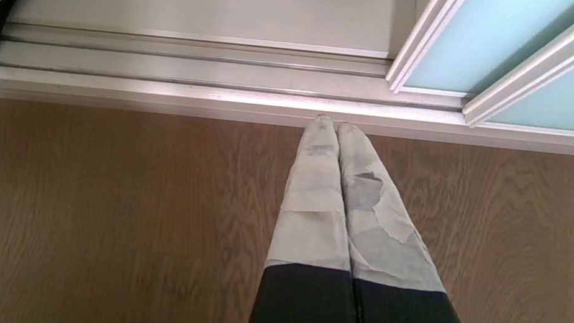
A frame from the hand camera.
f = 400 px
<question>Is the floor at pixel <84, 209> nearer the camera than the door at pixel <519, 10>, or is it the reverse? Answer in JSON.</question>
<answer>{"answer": "door"}</answer>
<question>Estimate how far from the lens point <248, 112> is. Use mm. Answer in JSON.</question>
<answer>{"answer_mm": 608}</answer>
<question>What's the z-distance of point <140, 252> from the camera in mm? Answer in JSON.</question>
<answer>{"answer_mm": 606}</answer>
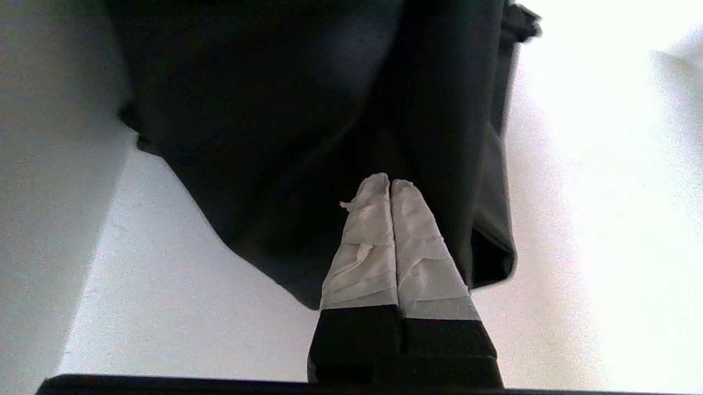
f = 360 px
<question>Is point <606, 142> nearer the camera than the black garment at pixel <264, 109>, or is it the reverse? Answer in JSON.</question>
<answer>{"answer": "black garment at pixel <264, 109>"}</answer>
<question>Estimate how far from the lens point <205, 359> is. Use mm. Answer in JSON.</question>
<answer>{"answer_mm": 184}</answer>
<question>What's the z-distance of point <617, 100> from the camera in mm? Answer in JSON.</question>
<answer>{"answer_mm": 406}</answer>
